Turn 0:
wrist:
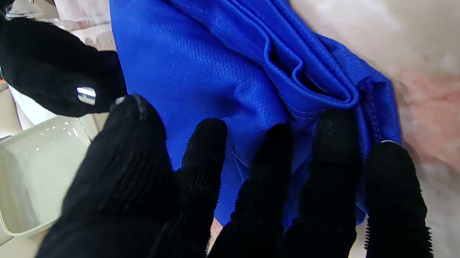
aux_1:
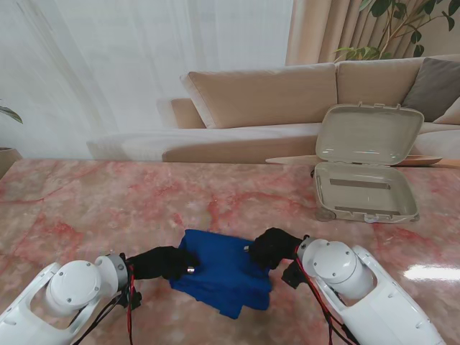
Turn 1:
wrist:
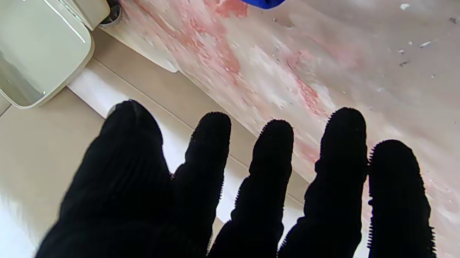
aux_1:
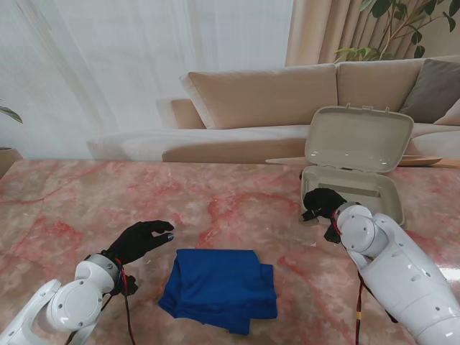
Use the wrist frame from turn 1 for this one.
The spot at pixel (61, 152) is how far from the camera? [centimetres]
50.1
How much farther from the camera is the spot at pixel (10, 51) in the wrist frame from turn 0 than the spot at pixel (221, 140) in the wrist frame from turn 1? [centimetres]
10.2
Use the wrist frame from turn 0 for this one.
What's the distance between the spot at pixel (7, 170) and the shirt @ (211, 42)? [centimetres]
67.5
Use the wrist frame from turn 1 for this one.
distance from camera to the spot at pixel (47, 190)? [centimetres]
47.9
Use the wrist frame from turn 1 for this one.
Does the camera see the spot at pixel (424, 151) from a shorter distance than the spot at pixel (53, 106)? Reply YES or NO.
YES
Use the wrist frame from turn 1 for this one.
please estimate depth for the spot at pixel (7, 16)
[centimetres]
57.3
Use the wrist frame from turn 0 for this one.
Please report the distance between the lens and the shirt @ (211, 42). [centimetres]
15.8
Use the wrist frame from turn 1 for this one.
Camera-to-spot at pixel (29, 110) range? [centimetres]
52.6
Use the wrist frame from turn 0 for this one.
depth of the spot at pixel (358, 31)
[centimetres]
12.3
